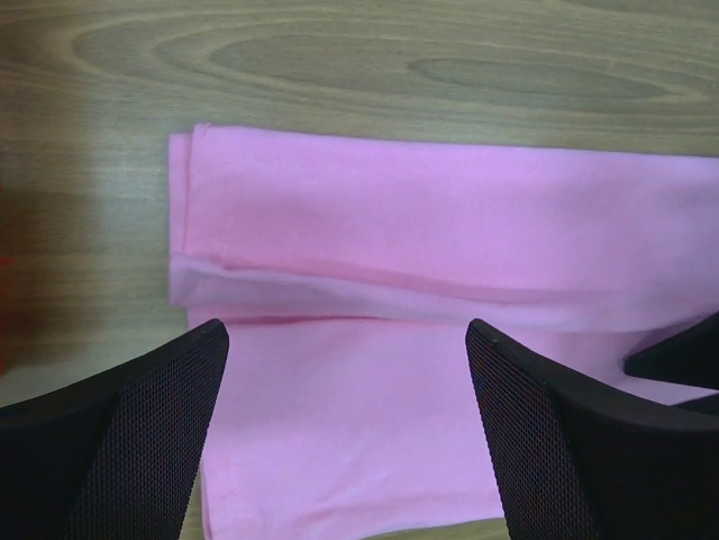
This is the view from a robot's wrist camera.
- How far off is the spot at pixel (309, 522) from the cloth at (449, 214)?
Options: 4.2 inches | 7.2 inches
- 7.2 inches
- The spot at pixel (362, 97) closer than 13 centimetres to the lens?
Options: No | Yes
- No
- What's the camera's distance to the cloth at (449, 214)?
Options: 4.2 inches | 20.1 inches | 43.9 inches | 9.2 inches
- 9.2 inches
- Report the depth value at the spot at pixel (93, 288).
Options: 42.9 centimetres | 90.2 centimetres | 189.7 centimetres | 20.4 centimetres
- 20.4 centimetres
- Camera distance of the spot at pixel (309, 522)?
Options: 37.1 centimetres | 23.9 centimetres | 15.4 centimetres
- 23.9 centimetres
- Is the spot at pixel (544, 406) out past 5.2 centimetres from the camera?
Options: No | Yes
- Yes
